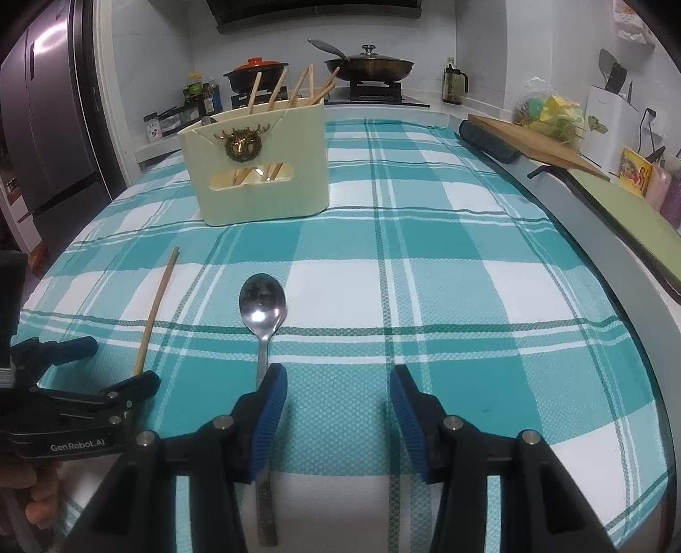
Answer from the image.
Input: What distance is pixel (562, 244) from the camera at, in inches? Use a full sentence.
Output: Pixel (562, 244) is at a depth of 10 inches.
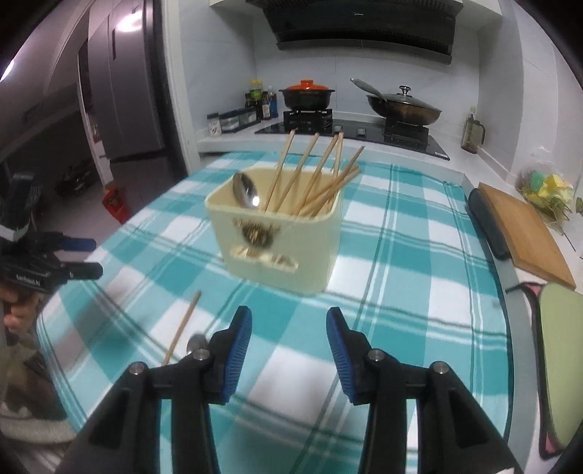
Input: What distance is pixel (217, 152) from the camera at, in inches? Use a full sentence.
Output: Pixel (217, 152) is at a depth of 33 inches.
